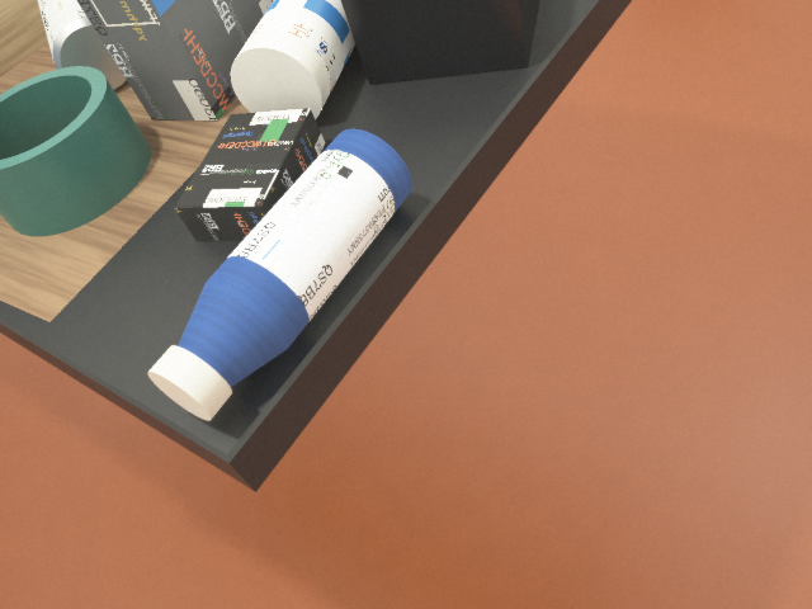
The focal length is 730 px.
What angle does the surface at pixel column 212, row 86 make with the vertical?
about 0 deg

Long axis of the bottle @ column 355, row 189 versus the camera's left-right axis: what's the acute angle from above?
about 57 deg

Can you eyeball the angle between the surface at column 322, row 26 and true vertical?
about 34 deg

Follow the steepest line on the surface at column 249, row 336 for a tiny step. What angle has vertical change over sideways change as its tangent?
about 65 deg

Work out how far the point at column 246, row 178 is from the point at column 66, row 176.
about 110 mm

